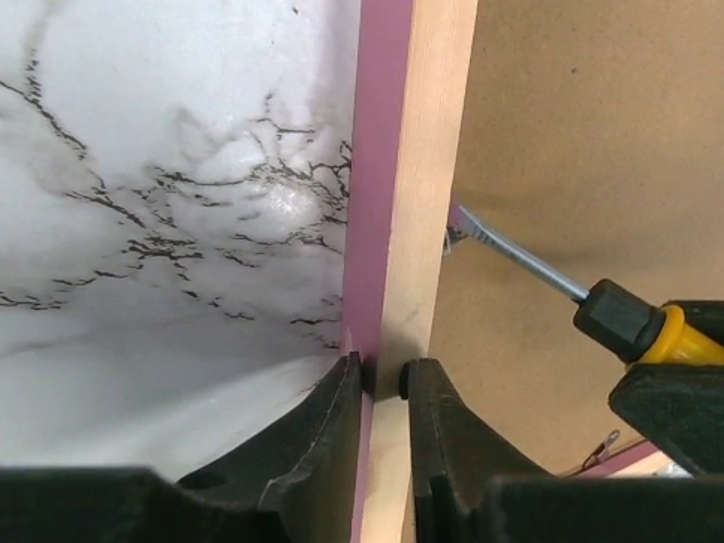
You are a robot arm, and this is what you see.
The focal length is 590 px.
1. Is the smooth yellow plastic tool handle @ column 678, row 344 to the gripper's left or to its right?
Right.
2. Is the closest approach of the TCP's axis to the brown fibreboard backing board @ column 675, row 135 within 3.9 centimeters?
No.
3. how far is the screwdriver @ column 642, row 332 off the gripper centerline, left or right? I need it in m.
0.057 meters right.
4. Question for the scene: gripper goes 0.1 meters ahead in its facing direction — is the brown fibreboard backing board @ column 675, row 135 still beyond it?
No.
